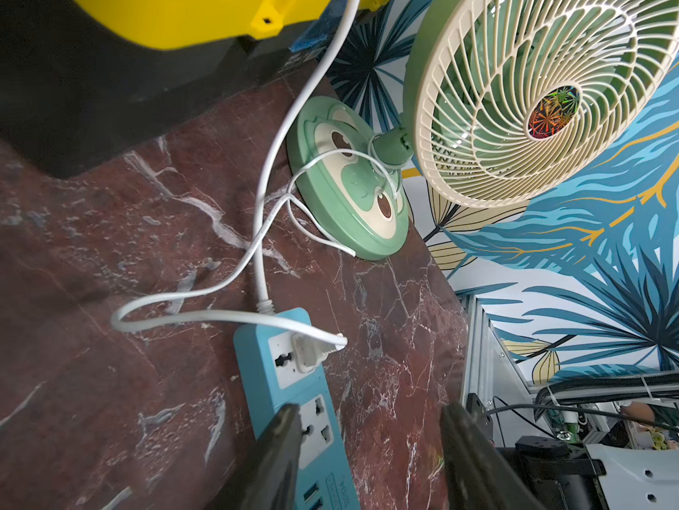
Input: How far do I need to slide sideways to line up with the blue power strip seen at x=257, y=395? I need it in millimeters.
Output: 78 millimetres to the left
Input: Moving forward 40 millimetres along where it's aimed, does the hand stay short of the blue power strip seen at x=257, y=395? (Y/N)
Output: Y
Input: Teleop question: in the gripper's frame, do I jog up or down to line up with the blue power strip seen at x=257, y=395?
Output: down
